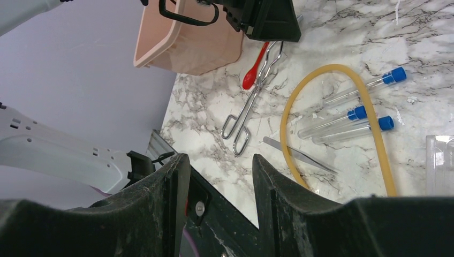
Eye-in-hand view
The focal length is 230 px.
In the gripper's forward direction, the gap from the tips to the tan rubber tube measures 0.154 m.
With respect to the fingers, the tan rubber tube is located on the right.
